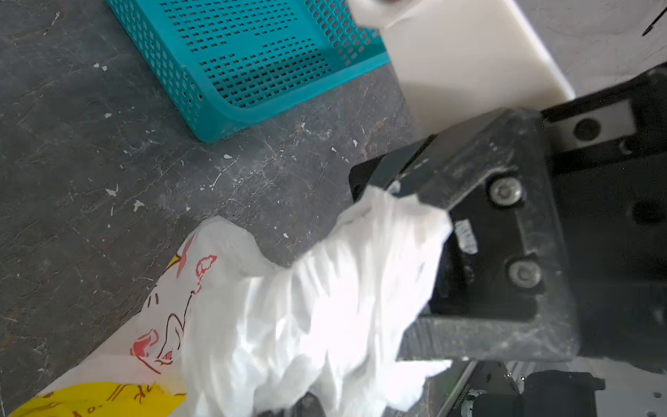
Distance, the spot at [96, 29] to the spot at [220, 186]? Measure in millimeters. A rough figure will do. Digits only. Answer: 198
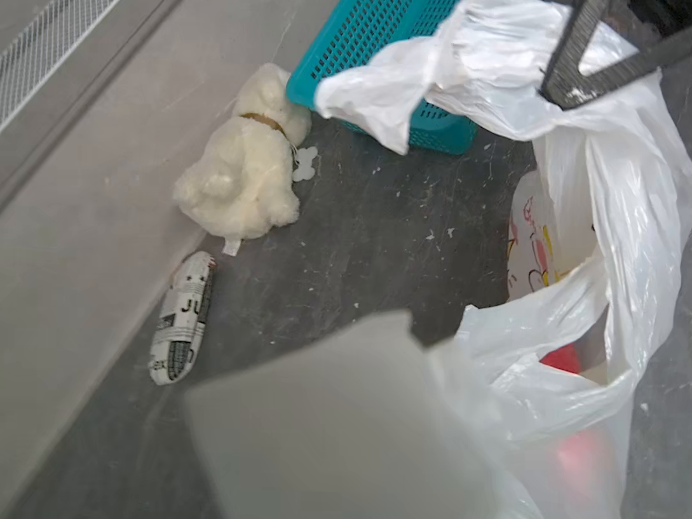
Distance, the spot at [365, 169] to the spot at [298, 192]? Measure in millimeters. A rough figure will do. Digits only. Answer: 105
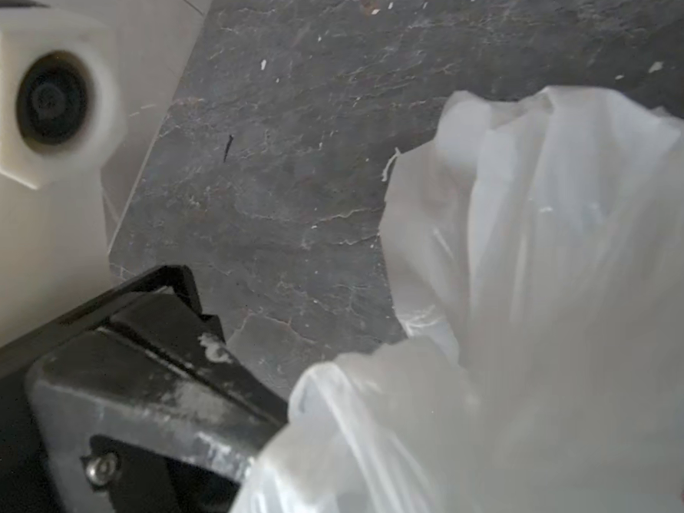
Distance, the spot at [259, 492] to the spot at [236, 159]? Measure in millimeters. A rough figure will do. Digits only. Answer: 450
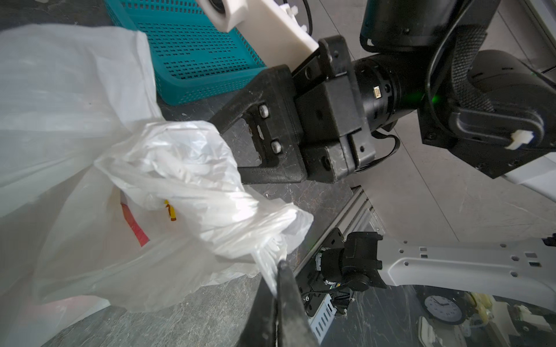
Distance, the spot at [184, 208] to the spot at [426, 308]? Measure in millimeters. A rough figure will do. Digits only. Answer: 872
